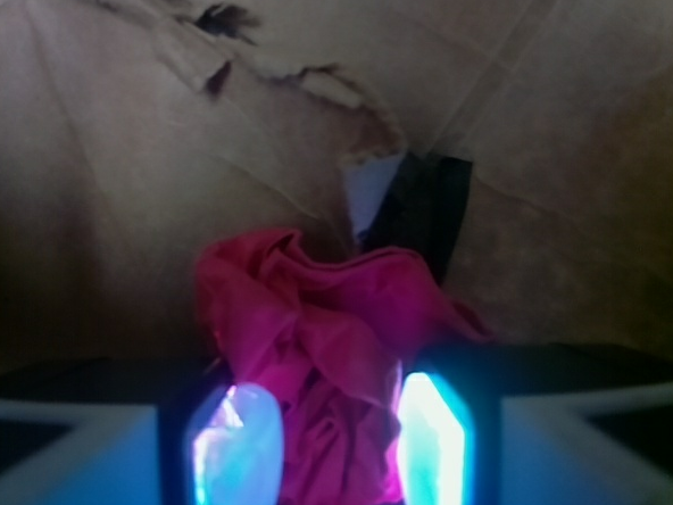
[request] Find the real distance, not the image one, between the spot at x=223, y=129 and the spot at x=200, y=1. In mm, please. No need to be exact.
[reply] 21
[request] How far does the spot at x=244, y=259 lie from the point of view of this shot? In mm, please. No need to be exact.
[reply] 72
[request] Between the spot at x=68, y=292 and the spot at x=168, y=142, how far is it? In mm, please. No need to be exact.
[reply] 38
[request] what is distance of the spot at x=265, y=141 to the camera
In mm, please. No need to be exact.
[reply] 66
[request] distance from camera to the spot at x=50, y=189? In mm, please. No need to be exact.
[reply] 65
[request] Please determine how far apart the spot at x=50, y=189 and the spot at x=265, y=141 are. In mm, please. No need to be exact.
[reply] 41
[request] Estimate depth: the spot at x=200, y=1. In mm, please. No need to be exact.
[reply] 59
